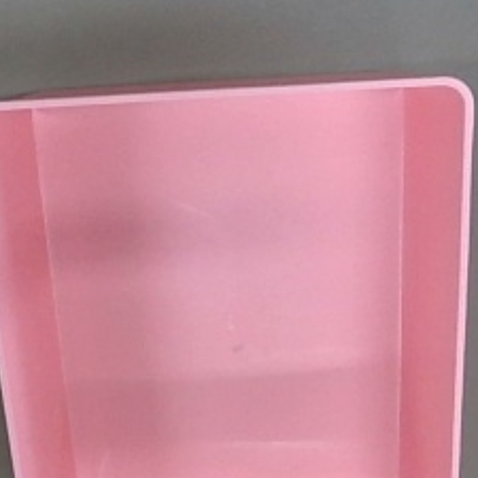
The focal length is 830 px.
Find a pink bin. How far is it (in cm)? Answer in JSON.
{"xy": [226, 266], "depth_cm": 51.4}
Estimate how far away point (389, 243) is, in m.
0.51
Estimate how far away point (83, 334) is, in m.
0.53
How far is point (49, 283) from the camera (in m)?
0.52
